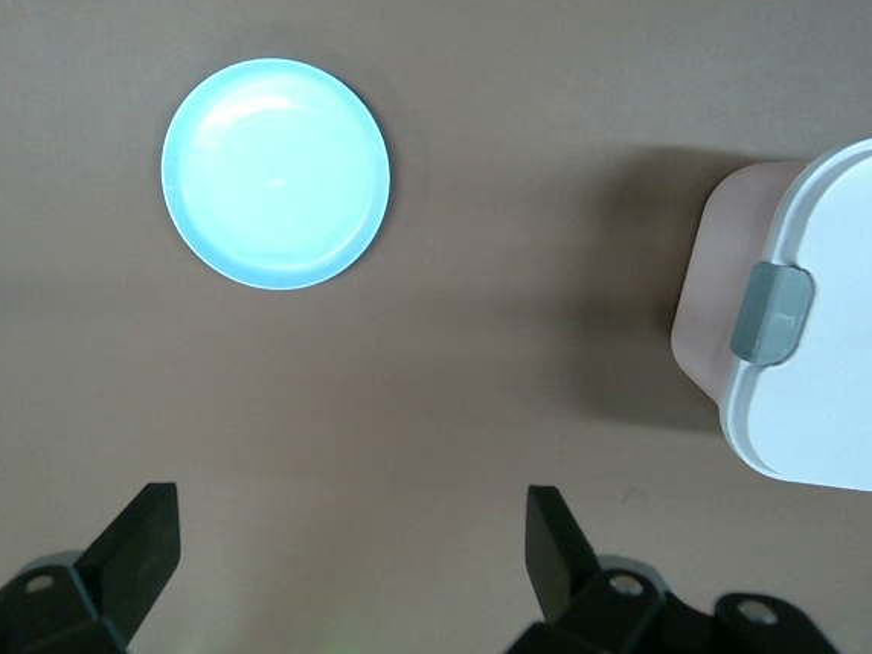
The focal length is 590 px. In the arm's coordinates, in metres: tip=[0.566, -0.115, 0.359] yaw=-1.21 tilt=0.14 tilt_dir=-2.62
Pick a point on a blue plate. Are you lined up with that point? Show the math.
Blue plate: at (273, 162)
Spot straight below the gripper: (366, 271)
Error right in the picture ≈ -0.074 m
Error up in the picture ≈ 0.096 m
Picture right, in the arm's axes = (cos(yaw), sin(yaw)) = (cos(-1.21), sin(-1.21)) = (0.353, -0.936)
Picture up, in the arm's axes = (-sin(yaw), cos(yaw)) = (0.936, 0.353)
Move = error right · picture right + error up · picture up = -0.074 · (0.353, -0.936) + 0.096 · (0.936, 0.353) = (0.064, 0.103) m
New position = tip + move = (0.566, -0.115) + (0.064, 0.103) = (0.630, -0.012) m
Distance to move = √(0.064² + 0.103²) = 0.121 m
Lined up (within 0.02 m)? 0.121 ≥ 0.02, so no
